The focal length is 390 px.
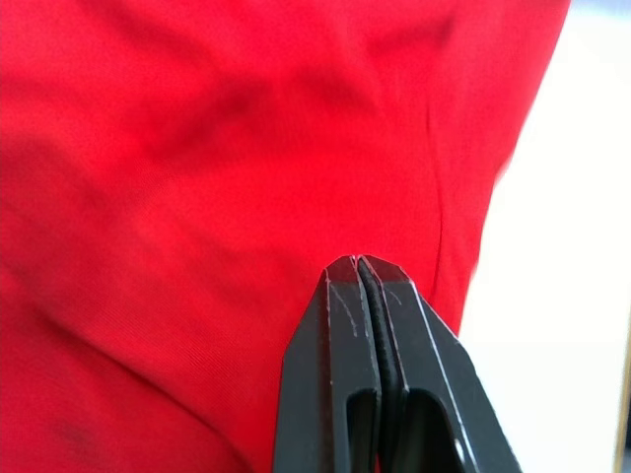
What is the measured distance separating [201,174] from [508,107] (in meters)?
0.114

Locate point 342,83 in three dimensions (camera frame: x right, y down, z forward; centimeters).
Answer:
(0.8, -4.6, 11.6)

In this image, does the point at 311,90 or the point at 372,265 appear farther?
the point at 311,90

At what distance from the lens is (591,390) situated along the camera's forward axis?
118 mm

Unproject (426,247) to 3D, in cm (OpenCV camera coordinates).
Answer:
(3.3, 0.4, 11.5)

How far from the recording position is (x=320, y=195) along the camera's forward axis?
0.112 meters

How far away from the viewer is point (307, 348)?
2.50 inches

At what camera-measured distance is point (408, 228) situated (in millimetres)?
115

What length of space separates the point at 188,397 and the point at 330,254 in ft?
0.163

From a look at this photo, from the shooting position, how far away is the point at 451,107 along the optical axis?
5.28 inches

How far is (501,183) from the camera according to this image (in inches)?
5.20

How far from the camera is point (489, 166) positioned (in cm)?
13.3

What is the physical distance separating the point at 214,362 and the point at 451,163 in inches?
3.69

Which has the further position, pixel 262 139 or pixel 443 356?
pixel 262 139

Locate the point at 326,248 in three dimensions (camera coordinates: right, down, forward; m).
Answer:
(0.003, 0.004, 0.105)

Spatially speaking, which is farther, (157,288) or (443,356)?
(157,288)

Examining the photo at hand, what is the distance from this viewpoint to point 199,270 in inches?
4.02

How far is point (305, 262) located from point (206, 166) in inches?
1.51

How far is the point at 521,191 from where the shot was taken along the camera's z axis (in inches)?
5.46

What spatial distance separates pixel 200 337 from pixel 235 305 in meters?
0.011
